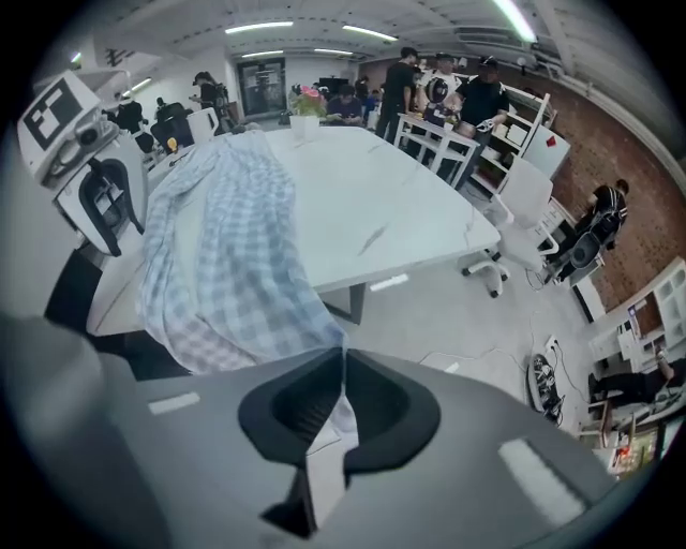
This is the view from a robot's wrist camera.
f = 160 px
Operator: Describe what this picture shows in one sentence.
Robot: A gripper camera looks across a white table with a blue and white checked cloth draped over it, in a busy room with several people in the background.
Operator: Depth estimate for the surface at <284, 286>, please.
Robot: The depth is 13.5 cm.
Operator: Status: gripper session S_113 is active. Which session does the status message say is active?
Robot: The active session is S_113.
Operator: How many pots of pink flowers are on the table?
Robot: Just one.
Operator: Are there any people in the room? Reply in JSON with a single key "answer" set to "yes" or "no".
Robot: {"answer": "yes"}
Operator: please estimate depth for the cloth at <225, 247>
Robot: Close to 14.6 cm.
